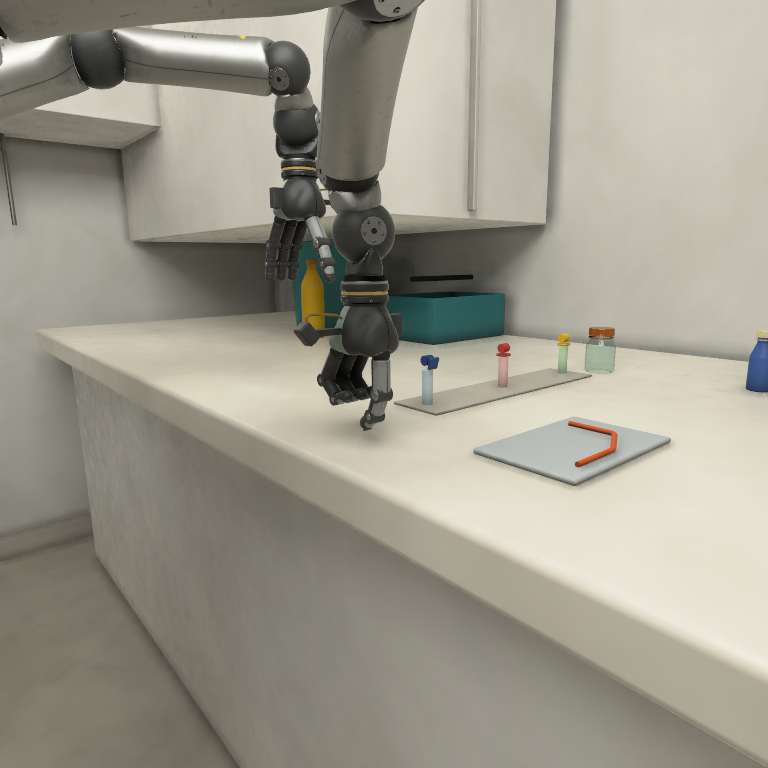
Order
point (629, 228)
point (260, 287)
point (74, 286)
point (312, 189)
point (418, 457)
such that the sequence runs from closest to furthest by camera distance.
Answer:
point (418, 457) → point (312, 189) → point (629, 228) → point (74, 286) → point (260, 287)

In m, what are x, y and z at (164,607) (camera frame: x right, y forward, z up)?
(-0.626, 1.610, -0.638)

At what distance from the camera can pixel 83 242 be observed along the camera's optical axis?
231.6 cm

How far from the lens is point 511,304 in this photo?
5.831ft

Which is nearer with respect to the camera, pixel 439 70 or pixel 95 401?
pixel 439 70

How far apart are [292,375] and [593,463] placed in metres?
0.703

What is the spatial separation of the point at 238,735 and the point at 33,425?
1624 mm

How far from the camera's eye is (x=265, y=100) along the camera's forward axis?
1428mm

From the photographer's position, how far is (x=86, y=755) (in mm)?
1353

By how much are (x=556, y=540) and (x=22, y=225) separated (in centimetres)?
241.2

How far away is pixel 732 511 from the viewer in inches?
20.43

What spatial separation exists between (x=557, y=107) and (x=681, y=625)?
5.055 ft

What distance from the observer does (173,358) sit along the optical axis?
55.36 inches

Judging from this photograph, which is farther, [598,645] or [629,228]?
[629,228]

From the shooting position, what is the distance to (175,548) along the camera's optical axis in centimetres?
145.0

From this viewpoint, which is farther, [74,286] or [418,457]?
[74,286]

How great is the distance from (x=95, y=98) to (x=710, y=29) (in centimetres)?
176.7

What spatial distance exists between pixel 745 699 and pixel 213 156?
1772 millimetres

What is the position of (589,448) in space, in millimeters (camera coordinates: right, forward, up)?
(245, 673, -77)

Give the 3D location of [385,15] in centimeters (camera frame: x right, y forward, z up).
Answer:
(0.1, 40.1, 26.2)

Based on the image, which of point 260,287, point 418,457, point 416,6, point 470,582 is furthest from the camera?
point 260,287

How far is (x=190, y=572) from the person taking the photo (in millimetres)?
1384

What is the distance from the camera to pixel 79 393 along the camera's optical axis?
6.829 feet
